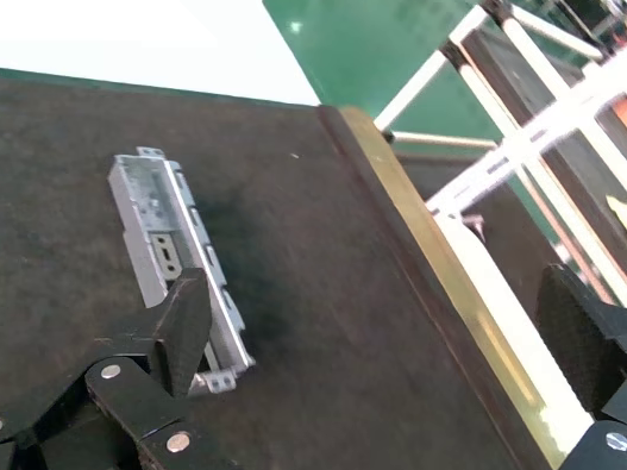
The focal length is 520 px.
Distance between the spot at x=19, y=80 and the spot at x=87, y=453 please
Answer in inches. It comes to 10.7 in.
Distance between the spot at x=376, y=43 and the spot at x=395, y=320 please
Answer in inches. It comes to 98.8 in.
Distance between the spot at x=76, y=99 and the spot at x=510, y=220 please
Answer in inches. It comes to 51.4 in.
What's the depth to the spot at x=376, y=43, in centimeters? The spot at x=376, y=43 sits about 263.8 cm away.
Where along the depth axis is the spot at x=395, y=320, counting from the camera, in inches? Roughly 14.3 in.
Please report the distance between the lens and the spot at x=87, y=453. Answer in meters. Roughly 0.103 m from the viewpoint.
